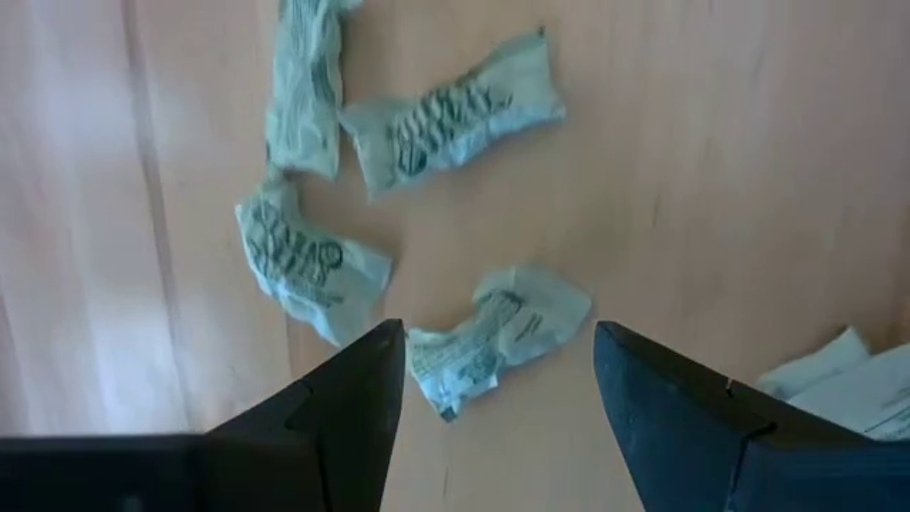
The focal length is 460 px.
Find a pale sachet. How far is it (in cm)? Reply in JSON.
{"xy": [418, 135], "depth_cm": 11.5}
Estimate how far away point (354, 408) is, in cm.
7.0
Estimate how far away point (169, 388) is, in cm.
16.4
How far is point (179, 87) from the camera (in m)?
0.139
